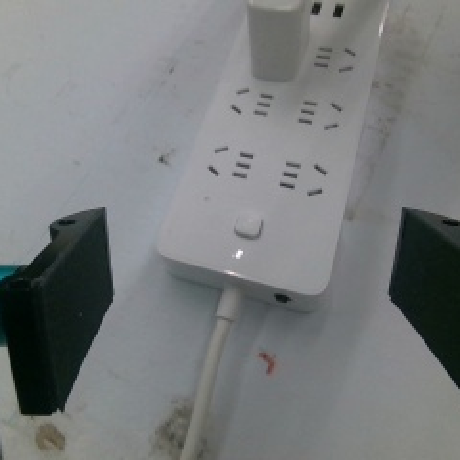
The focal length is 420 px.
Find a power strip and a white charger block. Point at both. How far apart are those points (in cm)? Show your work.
Power strip: pixel (252, 225), depth ≈ 20.4 cm
White charger block: pixel (267, 23), depth ≈ 21.1 cm
Difference in the image plane ≈ 10.3 cm
Depth difference = 21.1 - 20.4 = 0.7 cm
Straight-line distance = √(difference in the image plane² + depth difference²) = √(10.3² + 0.7²) = 10.3 cm
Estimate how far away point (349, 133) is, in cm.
22.2
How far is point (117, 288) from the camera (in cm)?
23.2
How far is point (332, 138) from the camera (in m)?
0.22
